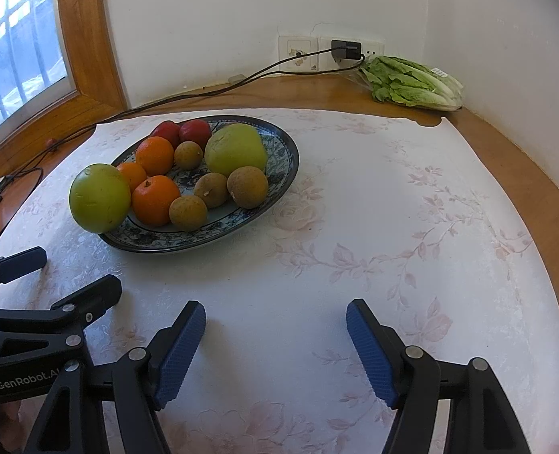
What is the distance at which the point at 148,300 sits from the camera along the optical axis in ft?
0.41

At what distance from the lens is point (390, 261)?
0.14 metres

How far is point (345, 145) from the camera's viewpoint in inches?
9.17

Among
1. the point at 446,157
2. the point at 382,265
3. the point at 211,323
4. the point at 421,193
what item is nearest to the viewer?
the point at 211,323

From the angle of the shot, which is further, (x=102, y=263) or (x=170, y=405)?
(x=102, y=263)

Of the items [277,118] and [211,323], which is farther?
[277,118]

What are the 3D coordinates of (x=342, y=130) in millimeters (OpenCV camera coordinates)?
(71, -110, 258)

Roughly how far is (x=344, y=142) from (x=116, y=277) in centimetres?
23.3

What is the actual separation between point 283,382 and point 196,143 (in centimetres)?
19.6

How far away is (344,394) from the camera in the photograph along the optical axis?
3.59 inches

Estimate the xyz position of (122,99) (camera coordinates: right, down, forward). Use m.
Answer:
(-0.320, -0.269, 0.381)

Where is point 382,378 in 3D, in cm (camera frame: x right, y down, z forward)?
(3.5, 5.1, 6.7)

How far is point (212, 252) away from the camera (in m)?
0.15

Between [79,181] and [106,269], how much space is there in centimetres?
6.4

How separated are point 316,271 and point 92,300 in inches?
4.99

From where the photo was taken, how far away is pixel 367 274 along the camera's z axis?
0.14 metres

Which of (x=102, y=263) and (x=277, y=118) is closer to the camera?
(x=102, y=263)

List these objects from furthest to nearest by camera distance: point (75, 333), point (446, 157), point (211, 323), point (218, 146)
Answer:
1. point (446, 157)
2. point (218, 146)
3. point (211, 323)
4. point (75, 333)

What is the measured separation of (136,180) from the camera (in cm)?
15.7

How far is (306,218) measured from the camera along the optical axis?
0.17m

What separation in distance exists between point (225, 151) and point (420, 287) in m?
0.15

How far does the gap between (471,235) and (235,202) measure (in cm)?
18.0

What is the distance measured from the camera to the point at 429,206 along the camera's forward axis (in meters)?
0.17
